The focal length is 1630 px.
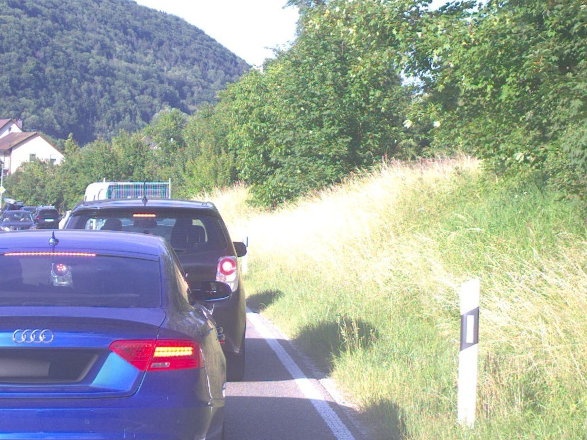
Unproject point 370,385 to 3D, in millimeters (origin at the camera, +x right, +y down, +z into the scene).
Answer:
(620, 1324, 13219)

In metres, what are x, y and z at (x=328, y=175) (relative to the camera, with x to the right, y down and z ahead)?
(1.22, -1.59, 57.95)

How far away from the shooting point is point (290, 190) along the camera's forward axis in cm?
6595

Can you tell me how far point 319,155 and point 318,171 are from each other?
101cm

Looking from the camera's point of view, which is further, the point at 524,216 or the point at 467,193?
the point at 467,193

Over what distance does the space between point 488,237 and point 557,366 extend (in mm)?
15062

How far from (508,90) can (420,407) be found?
16508mm

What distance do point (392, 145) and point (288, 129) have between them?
7.33m

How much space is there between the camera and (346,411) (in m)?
12.5

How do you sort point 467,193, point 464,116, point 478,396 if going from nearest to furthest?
point 478,396 < point 464,116 < point 467,193

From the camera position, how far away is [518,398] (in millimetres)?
11251

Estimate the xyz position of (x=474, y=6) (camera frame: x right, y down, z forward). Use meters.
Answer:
(3.16, -3.70, 28.70)

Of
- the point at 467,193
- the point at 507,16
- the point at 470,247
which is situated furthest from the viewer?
the point at 467,193

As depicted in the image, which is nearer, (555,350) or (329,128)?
(555,350)

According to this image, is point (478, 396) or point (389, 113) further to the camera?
point (389, 113)

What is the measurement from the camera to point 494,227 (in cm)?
2706

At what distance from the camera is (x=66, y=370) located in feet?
24.7

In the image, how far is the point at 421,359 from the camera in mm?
14719

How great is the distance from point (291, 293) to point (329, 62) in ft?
107

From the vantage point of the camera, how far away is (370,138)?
5882 centimetres

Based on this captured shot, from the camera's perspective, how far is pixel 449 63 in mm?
26217

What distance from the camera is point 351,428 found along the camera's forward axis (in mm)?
11508

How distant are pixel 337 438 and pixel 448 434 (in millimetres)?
1048
